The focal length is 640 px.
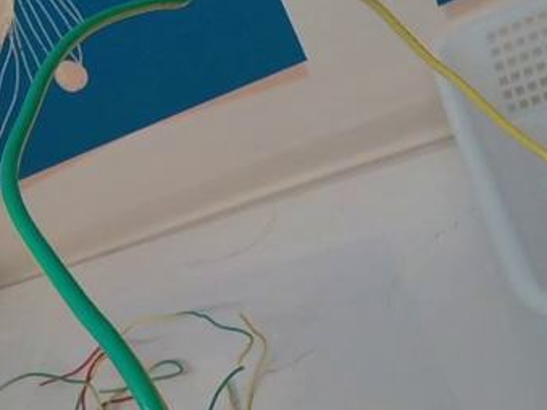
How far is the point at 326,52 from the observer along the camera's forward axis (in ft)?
2.098

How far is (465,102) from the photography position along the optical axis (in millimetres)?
547

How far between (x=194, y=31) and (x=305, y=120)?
14.9 centimetres

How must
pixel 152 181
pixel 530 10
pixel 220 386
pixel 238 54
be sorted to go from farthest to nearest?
pixel 152 181 > pixel 238 54 > pixel 530 10 > pixel 220 386

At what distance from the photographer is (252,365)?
0.548 meters

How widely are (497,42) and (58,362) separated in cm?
53.2

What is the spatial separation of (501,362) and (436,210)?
174 millimetres

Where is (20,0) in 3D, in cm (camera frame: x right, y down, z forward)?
(-24.6, -20.0, 60.2)

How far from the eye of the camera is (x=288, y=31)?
62.6 cm

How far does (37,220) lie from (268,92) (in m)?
0.342

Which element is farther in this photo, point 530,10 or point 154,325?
point 154,325

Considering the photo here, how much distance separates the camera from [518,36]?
60.5 cm

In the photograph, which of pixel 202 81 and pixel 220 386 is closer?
pixel 220 386

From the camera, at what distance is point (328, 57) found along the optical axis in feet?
2.110

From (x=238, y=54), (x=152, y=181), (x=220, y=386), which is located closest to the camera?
(x=220, y=386)

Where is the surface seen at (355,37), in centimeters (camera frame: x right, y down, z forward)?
(7.4, -15.6, 63.0)

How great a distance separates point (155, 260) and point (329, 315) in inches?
9.88

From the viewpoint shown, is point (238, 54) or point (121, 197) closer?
point (238, 54)

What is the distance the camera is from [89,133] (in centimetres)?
69.9

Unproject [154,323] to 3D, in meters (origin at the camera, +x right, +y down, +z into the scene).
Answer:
(-0.124, 0.123, 0.642)

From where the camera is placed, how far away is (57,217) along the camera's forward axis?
30.55 inches

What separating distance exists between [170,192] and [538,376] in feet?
1.464

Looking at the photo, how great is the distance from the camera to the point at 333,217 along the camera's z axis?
2.152ft
